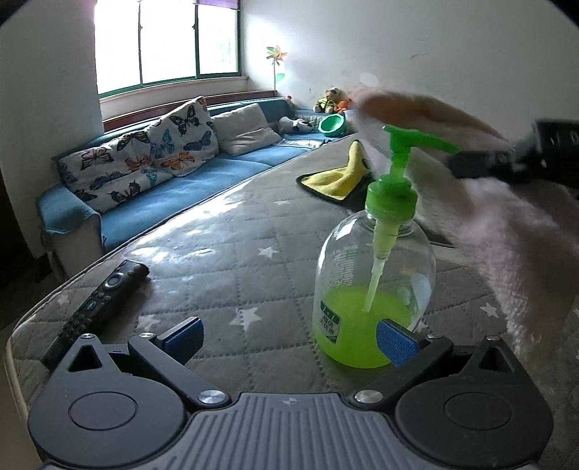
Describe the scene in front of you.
A table with a star-patterned grey cover holds a clear bottle with a green pump top and some green liquid inside, along with a black remote control and a folded yellow and black cloth. A light-coloured furry or fabric-like shape hangs at the right, and two black gripper parts reach in from the bottom. Behind the table is a blue sofa with patterned cushions beneath a window.

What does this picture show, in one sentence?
It shows your gripper at a grey star-patterned table with a green-topped pump bottle on it, in a room with a blue sofa by a window.

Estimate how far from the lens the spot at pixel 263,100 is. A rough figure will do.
2.3m

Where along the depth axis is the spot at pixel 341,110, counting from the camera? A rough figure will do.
2.3m

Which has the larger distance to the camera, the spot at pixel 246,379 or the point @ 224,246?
The point @ 224,246

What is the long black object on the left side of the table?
A remote control

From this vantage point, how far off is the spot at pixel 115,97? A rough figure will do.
1.6m

